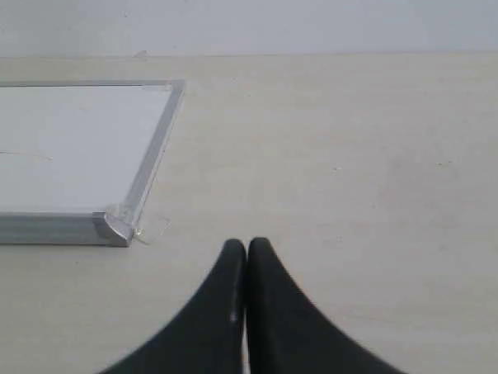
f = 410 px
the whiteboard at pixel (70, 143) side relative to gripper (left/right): Left.
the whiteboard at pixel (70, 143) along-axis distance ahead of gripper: 0.356 m.
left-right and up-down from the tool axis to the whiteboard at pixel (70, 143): 0.205 m left, 0.077 m down.
